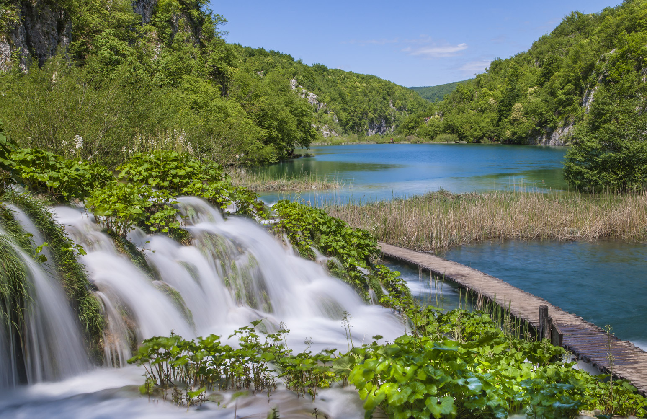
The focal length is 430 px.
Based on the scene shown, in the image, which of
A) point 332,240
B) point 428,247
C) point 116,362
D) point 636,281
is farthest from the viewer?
point 428,247

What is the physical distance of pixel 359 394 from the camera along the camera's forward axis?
330cm

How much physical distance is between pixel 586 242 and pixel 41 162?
14640 mm

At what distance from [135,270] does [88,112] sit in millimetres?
7076

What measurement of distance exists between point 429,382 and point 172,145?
11826 mm

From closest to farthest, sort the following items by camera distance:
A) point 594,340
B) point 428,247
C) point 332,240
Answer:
point 594,340 < point 332,240 < point 428,247

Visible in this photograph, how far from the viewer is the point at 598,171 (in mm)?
21547

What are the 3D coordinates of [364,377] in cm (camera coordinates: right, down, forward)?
(29, 121, 312)

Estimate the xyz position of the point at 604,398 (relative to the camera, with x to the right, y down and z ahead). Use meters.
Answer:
(2.51, 1.69, 3.88)

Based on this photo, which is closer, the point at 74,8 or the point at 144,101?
the point at 144,101

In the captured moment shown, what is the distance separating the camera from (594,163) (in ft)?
71.6

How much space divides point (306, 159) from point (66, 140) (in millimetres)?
44386

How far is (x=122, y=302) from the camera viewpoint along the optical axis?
498 centimetres

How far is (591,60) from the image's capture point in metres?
79.0

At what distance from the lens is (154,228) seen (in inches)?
267

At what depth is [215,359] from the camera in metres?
3.73

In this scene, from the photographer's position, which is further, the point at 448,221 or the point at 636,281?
the point at 448,221

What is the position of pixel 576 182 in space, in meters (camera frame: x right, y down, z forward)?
(13.22, -1.41, 22.70)

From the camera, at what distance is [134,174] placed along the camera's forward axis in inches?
332

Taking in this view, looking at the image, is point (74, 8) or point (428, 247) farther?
point (74, 8)

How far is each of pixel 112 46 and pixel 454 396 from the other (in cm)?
3591

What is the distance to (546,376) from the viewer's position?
11.7ft

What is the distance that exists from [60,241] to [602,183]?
23.0 metres
